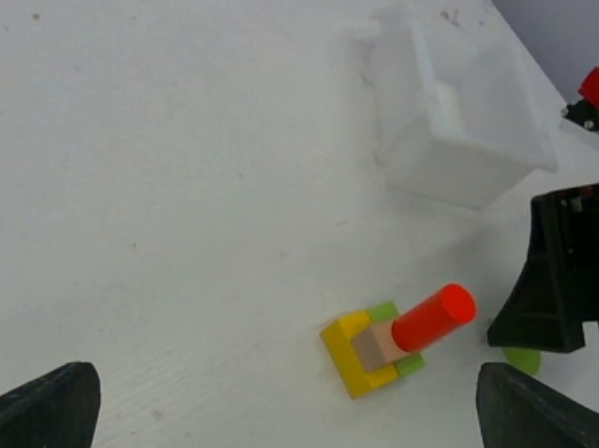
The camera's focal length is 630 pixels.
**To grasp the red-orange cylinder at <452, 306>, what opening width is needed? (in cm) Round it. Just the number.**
2

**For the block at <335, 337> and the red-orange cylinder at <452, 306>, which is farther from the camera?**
block

